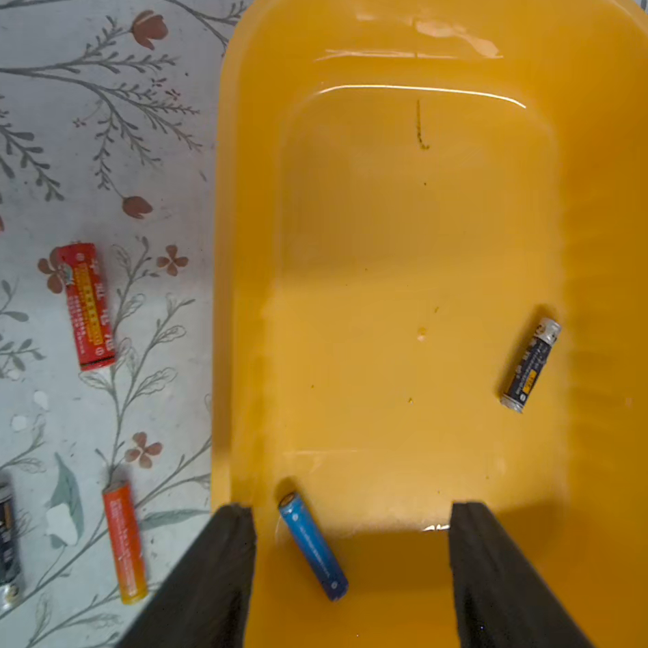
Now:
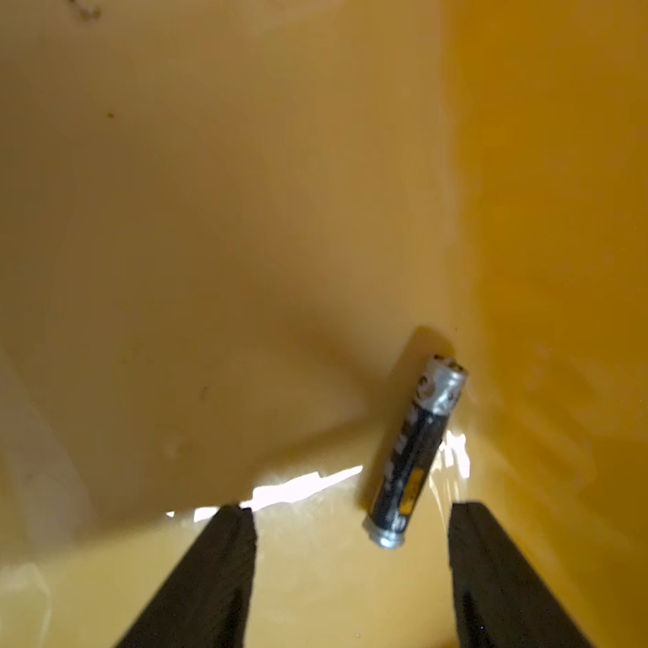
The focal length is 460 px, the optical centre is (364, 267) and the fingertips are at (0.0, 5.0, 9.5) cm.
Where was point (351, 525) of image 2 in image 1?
[497, 390]
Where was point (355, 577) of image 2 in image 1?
[494, 424]
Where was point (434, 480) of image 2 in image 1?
[540, 379]
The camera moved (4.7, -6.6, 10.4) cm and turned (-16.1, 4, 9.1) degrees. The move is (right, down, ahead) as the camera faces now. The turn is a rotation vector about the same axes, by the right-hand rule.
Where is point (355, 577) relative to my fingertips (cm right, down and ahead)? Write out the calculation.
Same point in image 1: (494, 424)
Lens distortion: small
With the camera's turn undone = (494, 424) rotated by (16.1, -4, -9.1) degrees = (466, 270)
Shift in y = 270 − 577 = -307 px
Pixels from centre = 270 − 267 = 3 px
Depth = (focal length × move down − pixels from centre × move ahead) / shift = (460 × (-6.6) − 3 × 10.4) / (-307) = (-3036 − 31.2) / (-307) = -3067.2 / (-307) = 10.0 cm
Right of the camera ≈ -0.2 cm
Down from the camera ≈ 6.3 cm
Offset = (right, down, depth) − fingertips = (-0.2, 6.3, 10.0) − (0.0, 5.0, 9.5) = (-0.2, 1.3, 0.5) cm
Between the fingers? maybe
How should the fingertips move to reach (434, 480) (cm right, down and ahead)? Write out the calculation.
Same point in image 1: (540, 379)
Lens distortion: small
With the camera's turn undone = (540, 379) rotated by (16.1, -4, -9.1) degrees = (506, 222)
Shift in y = 222 − 480 = -258 px
Pixels from centre = 222 − 267 = -45 px
Depth = (focal length × move down − pixels from centre × move ahead) / shift = (460 × (-6.6) − (-45) × 10.4) / (-258) = (-3036 − (-468)) / (-258) = -2568 / (-258) = 10.0 cm
Right of the camera ≈ 1.5 cm
Down from the camera ≈ 4.3 cm
Offset = (right, down, depth) − fingertips = (1.5, 4.3, 10.0) − (0.0, 5.0, 9.5) = (1.5, -0.7, 0.5) cm
Between the fingers? maybe
